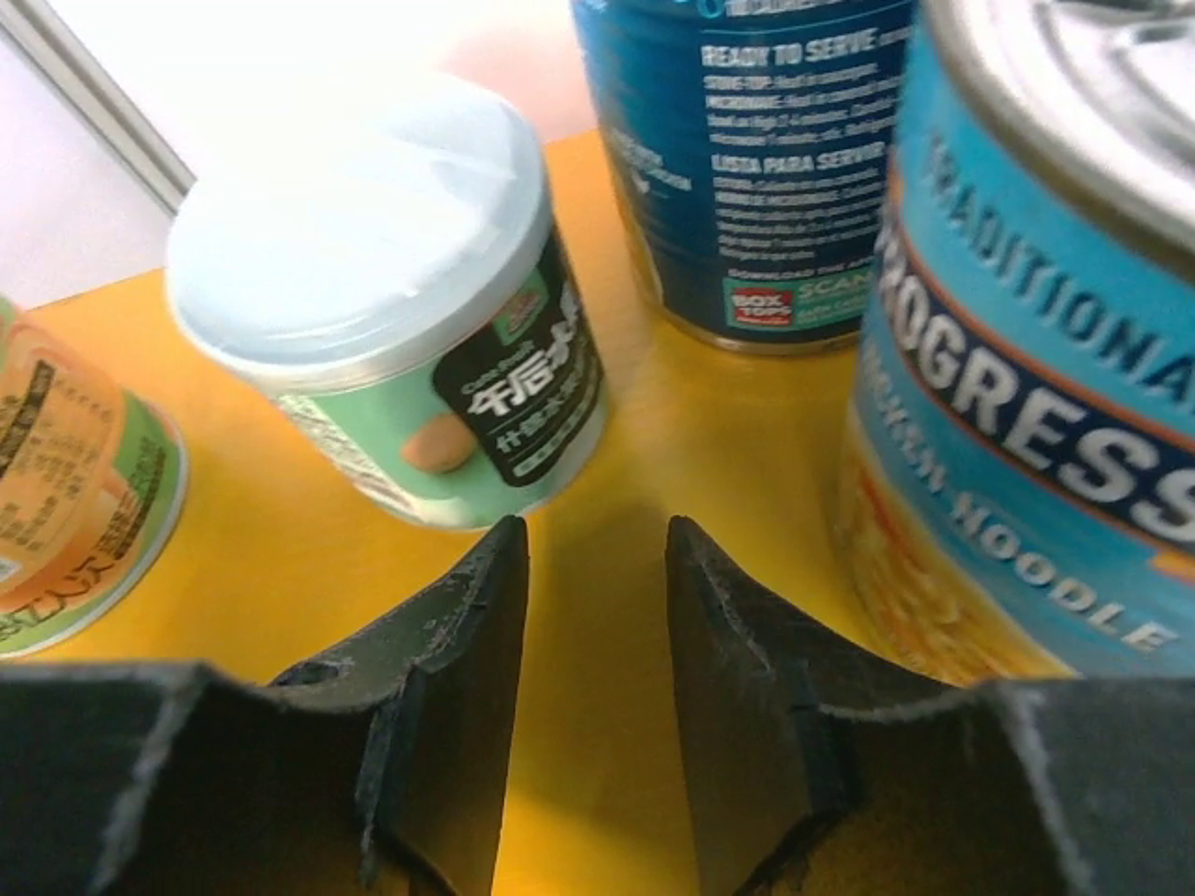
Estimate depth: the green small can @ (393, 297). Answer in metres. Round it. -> 0.11 metres
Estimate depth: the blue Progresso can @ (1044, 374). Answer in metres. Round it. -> 0.06 metres
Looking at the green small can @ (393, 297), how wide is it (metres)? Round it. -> 0.06 metres
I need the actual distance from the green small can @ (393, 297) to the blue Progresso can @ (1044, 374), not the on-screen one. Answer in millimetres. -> 85 millimetres
